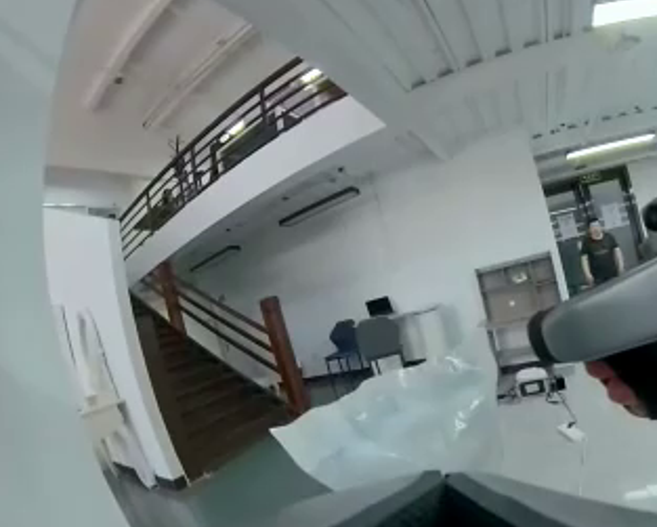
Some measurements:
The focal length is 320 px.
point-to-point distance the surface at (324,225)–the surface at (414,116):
6 feet.
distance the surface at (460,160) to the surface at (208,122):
10 feet.
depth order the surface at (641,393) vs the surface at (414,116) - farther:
The surface at (414,116).
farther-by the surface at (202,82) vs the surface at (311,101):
3 feet.
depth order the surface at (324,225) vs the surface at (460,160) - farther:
The surface at (324,225).
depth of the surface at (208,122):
14 feet.
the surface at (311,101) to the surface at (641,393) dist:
12 feet.
